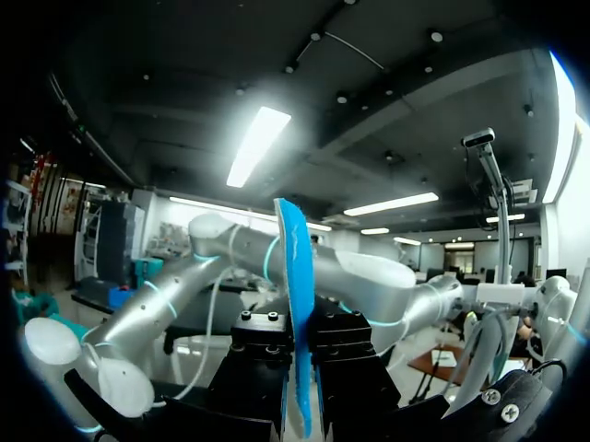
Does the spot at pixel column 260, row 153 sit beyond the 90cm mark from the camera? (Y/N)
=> Y.
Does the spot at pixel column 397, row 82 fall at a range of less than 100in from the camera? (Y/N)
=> Y.
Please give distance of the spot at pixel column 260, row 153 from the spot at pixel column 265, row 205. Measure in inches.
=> 174.2in.
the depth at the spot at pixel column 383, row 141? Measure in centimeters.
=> 304.9cm.
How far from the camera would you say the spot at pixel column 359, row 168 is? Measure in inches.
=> 142.4in.
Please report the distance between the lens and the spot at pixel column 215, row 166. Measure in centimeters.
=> 453.5cm.
